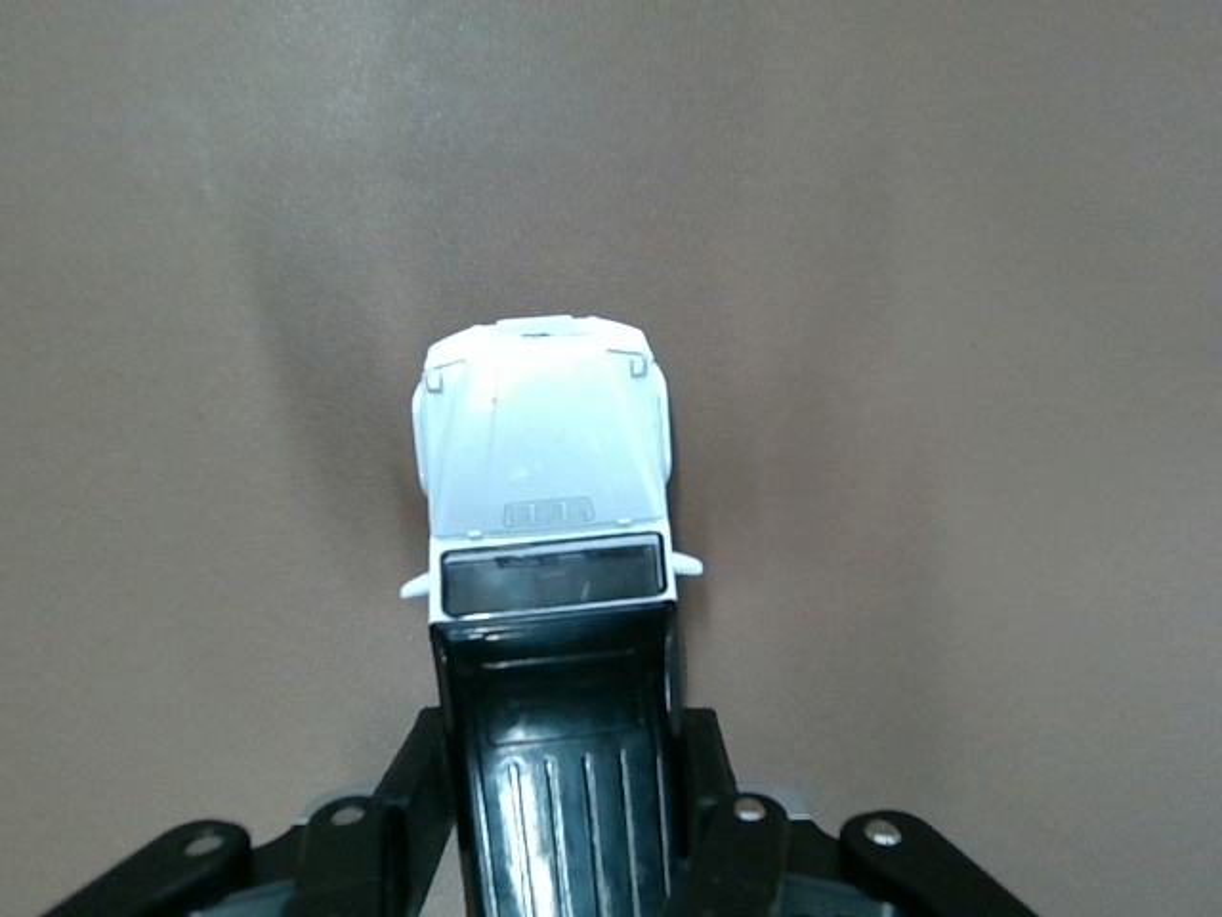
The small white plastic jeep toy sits 145 mm from the camera.
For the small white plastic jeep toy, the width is 49 mm.
